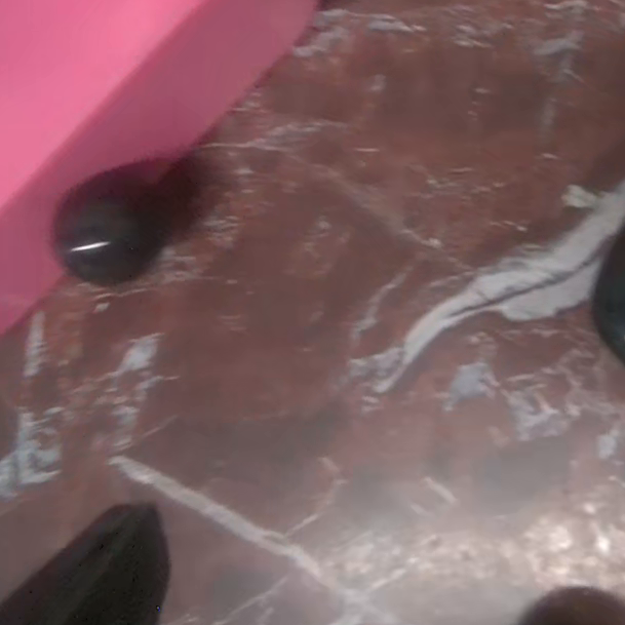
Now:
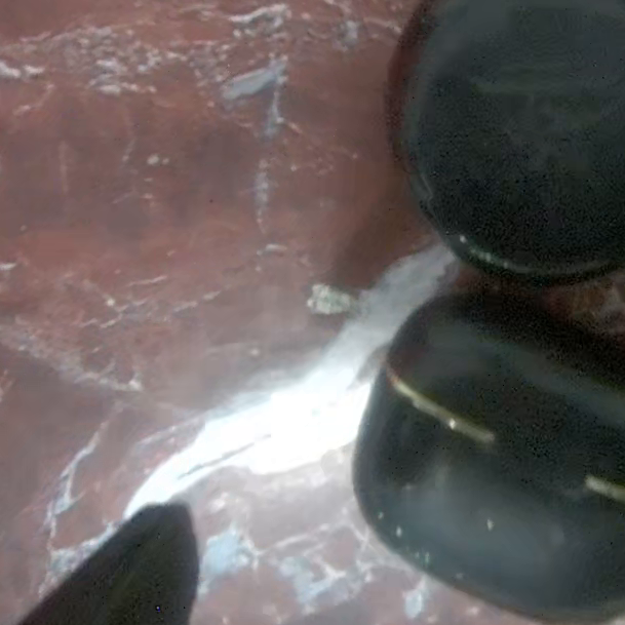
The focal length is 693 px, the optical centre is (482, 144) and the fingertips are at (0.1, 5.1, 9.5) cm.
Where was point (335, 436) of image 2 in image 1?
[569, 298]
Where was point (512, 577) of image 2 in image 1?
out of view
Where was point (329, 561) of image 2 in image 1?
[546, 399]
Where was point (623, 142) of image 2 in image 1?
out of view
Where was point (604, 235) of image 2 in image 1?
out of view
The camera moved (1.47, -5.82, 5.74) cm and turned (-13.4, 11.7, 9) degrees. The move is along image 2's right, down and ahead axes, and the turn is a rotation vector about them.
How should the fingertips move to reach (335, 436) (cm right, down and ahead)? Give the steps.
Same point in image 1: (569, 298)
Lens distortion: small
Without the rotation = (569, 298) rotated by (13.4, -11.7, -9) degrees = (436, 129)
Disparity in y = 129 - 436 = -307 px
Pixels from centre = 129 - 144 = -15 px
Depth = (focal length * move down - pixels from centre * move ahead) / disparity = (693 * (-5.82) - (-15) * 5.74) / (-307) = (-4033.26 - (-86.1)) / (-307) = -3947.16 / (-307) = 12.9 cm
Right of the camera: about -2.7 cm
Down from the camera: about 5.0 cm
From the fingertips = (right, down, depth) - fingertips = (-2.7, 5.0, 12.9) - (0.1, 5.1, 9.5) = (-2.8, -0.1, 3.4) cm
Would closing now pinch that exact spot? no
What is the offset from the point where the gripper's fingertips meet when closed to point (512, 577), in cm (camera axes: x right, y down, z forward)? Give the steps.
Same point in image 1: out of view, so can't triangulate
Depth: about 10.8 cm
Right of the camera: about 0.5 cm
Down from the camera: about 6.3 cm
From the fingertips = (right, down, depth) - fingertips = (0.5, 6.3, 10.8) - (0.1, 5.1, 9.5) = (0.4, 1.2, 1.3) cm
Would closing now pinch that exact spot? maybe
